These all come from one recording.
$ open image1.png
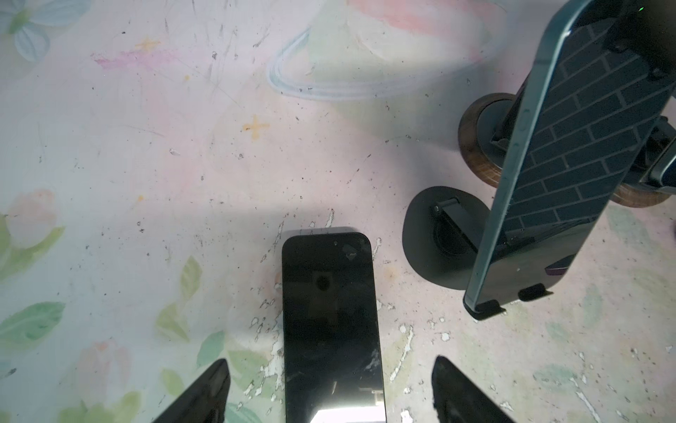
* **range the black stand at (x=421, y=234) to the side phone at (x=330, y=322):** 10.3 cm
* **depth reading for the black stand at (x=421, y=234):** 20.5 cm
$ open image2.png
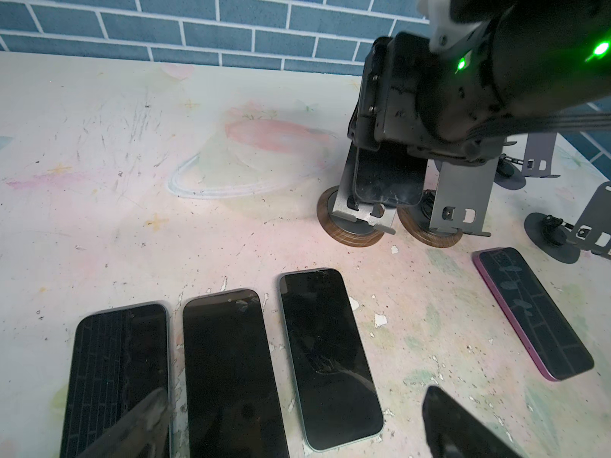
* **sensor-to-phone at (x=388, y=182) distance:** 24.2 cm
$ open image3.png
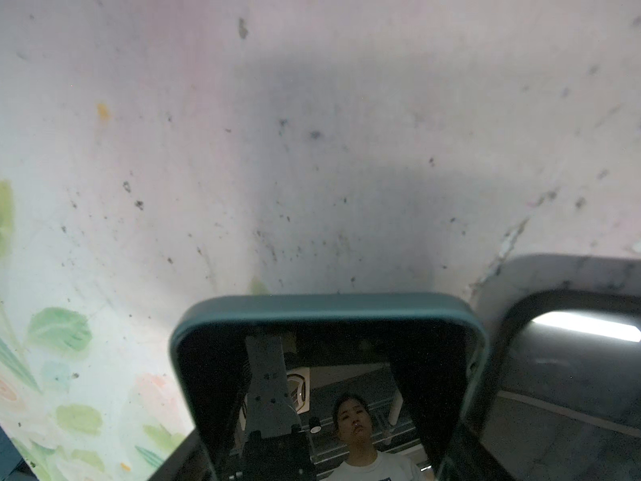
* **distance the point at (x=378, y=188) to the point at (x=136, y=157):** 7.6 cm
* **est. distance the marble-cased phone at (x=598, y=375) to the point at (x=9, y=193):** 20.1 cm
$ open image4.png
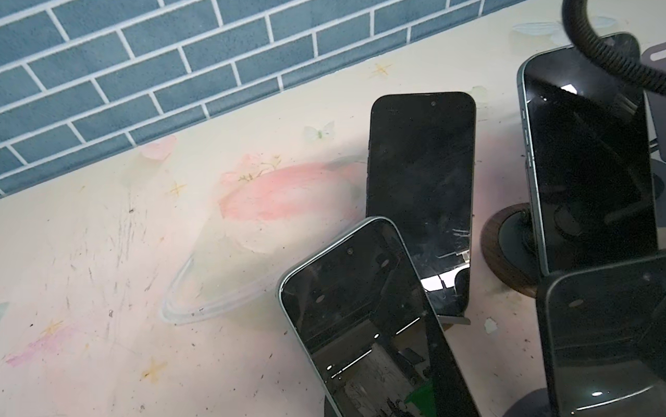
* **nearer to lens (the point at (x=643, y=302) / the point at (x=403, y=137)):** the point at (x=643, y=302)
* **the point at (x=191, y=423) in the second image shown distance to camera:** 18.5 cm
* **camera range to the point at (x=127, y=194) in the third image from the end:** 29.9 cm
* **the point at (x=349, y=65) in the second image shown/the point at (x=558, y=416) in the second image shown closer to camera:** the point at (x=558, y=416) in the second image shown
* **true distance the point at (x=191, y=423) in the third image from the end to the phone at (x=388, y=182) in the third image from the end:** 24.9 cm
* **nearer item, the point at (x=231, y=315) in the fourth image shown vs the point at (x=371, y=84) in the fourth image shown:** the point at (x=231, y=315) in the fourth image shown
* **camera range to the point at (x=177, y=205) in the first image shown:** 20.3 cm
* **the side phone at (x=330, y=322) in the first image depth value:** 18.0 cm
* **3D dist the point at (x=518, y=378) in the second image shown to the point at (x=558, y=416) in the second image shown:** 4.4 cm
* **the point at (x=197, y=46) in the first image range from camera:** 23.7 cm
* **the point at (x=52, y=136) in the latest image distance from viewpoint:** 48.0 cm
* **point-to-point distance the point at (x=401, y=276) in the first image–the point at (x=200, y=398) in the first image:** 16.1 cm
